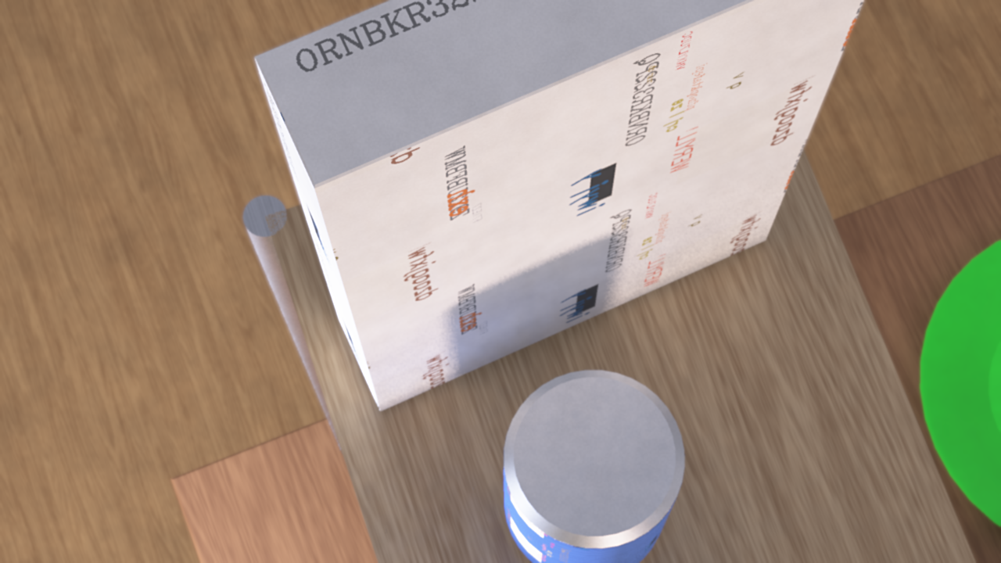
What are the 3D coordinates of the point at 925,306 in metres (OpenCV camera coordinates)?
(0.327, 0.020, 1.477)

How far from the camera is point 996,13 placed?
97.38 inches

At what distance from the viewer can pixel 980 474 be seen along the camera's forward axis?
142.3 centimetres

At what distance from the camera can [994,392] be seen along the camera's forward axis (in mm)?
1454

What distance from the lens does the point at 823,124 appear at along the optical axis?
2.431m

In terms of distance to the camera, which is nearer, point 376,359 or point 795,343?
point 376,359

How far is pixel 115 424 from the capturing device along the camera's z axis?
232.6 centimetres

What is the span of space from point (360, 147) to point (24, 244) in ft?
6.145

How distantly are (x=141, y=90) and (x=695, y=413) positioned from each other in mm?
1675

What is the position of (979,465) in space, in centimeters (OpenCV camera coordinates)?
(35.6, 13.7, 142.7)

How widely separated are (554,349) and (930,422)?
60.2cm

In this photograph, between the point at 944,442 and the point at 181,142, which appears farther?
the point at 181,142

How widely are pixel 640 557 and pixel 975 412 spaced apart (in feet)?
2.157

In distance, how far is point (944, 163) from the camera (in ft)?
7.923

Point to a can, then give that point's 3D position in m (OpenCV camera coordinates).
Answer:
[591,470], at (0.037, 0.077, 0.778)

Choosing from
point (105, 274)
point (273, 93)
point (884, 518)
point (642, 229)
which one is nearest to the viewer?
point (273, 93)

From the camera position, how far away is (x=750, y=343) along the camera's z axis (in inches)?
35.70

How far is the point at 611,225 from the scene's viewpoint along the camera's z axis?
30.75 inches
